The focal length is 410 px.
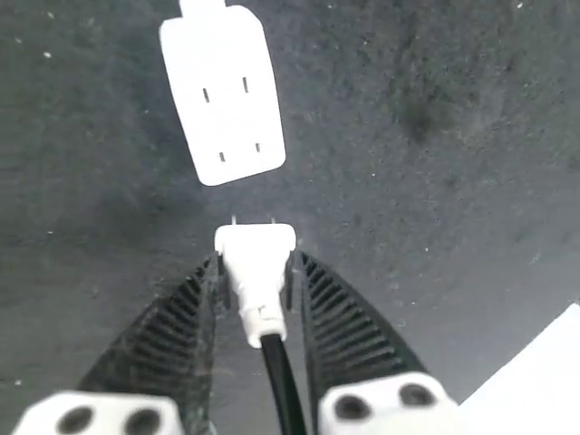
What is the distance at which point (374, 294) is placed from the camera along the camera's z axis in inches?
9.70

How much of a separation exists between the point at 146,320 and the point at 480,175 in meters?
0.183

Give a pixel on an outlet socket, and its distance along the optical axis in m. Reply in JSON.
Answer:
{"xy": [222, 95], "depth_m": 0.123}

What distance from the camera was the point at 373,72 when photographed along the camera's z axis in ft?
0.506

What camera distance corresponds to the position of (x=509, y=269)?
0.288 m

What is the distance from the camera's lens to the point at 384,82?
6.24 inches

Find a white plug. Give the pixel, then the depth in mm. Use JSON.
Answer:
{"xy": [256, 281], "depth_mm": 121}

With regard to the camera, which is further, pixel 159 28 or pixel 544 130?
pixel 544 130

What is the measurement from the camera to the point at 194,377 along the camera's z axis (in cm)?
8.5

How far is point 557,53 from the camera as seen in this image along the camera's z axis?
181mm

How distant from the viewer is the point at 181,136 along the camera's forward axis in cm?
14.3

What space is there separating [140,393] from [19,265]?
0.335 ft

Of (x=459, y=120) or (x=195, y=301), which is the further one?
(x=459, y=120)

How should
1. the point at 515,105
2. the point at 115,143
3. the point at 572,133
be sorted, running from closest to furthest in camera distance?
the point at 115,143 < the point at 515,105 < the point at 572,133

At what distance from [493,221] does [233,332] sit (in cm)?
16.3

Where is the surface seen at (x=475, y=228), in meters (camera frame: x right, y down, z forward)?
(0.111, 0.010, 0.241)

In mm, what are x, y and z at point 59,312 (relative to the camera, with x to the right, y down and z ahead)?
(-93, 41, 171)

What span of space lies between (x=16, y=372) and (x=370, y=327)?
0.561ft

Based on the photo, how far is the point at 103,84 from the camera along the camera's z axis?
12.5 cm
